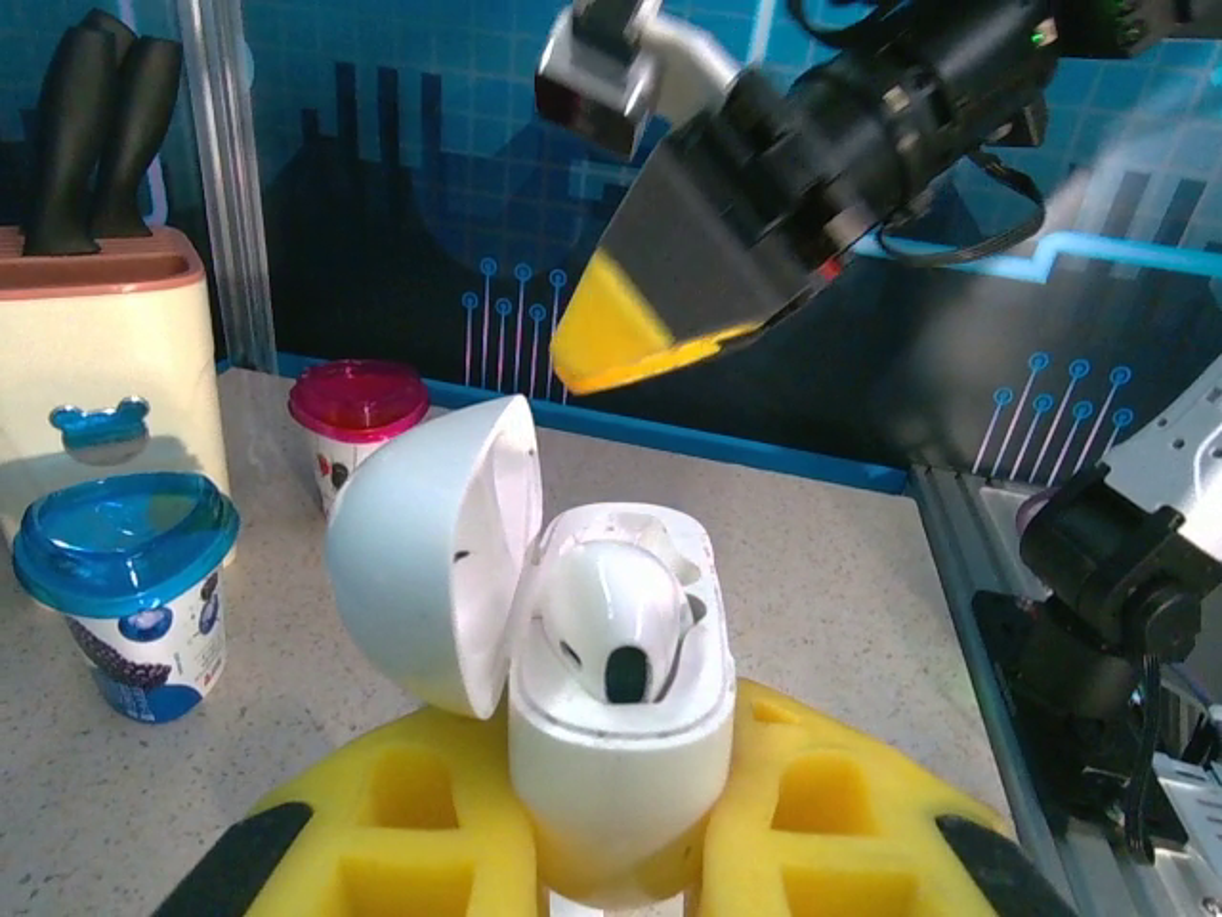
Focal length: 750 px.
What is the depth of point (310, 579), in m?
0.503
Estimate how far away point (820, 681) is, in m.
0.471
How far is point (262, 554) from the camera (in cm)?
51.9
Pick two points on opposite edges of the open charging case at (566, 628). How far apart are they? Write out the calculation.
True span: about 4.4 cm
Opposite edges: (399, 438), (717, 799)
Span in the image = sqrt((717 - 399)^2 + (799 - 438)^2) = 481 px
